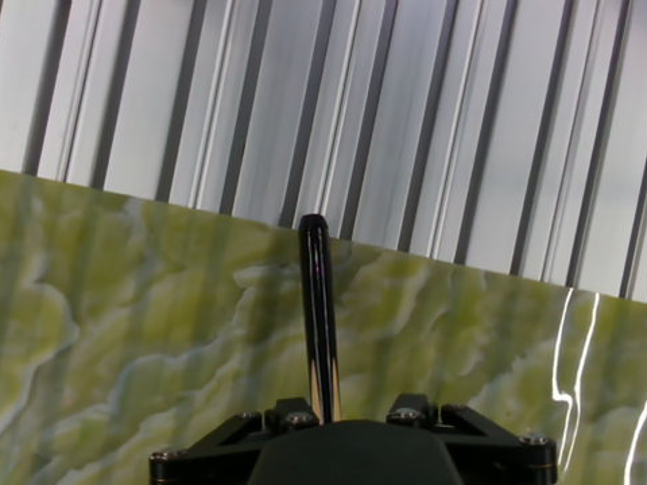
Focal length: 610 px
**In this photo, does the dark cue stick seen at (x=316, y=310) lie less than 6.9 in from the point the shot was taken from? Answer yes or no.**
no

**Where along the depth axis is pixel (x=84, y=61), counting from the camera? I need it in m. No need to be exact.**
0.39 m

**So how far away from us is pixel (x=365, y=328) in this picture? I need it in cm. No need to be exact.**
40 cm

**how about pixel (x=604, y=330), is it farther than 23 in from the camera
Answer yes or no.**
no

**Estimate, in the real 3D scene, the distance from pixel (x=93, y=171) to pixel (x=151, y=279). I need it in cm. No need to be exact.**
8 cm

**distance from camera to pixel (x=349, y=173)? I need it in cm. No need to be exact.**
41 cm

